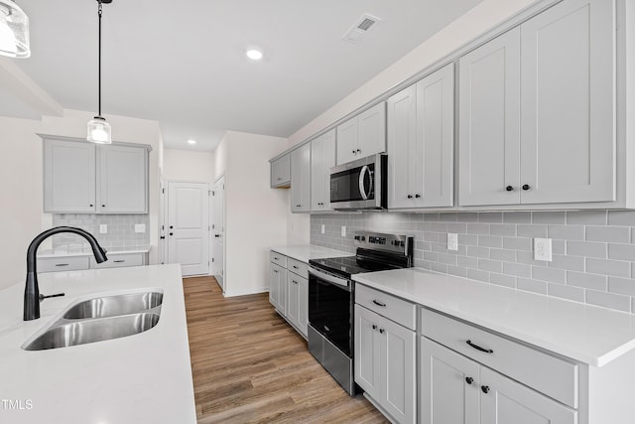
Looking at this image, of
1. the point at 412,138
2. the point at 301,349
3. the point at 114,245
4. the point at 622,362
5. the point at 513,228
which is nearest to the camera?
the point at 622,362

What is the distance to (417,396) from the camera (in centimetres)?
162

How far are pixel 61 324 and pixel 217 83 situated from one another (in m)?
2.55

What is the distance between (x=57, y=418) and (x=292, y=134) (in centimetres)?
475

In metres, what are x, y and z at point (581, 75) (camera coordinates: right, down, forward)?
(1.10, -0.56, 1.21)

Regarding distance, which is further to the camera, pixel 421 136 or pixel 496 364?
pixel 421 136

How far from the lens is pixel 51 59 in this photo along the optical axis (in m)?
2.61

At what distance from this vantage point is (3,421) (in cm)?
65

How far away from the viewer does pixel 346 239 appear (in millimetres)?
3488

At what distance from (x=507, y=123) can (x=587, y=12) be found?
486 mm

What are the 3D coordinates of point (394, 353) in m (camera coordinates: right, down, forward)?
(0.47, 0.86, 1.78)

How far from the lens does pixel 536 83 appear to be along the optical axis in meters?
1.36

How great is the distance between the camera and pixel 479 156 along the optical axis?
1.62 metres

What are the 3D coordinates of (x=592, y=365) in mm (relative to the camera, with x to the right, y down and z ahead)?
(880, 492, 937)

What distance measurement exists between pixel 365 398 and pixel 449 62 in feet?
7.80

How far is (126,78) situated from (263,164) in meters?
2.36

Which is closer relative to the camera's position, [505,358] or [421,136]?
[505,358]

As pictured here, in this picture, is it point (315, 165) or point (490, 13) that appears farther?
point (315, 165)

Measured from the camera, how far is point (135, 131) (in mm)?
4141

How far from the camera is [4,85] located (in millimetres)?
2820

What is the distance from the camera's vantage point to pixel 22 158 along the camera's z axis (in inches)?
143

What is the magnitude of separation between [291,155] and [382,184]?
2.16 metres

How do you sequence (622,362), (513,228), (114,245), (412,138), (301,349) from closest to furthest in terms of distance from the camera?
(622,362) < (513,228) < (412,138) < (301,349) < (114,245)
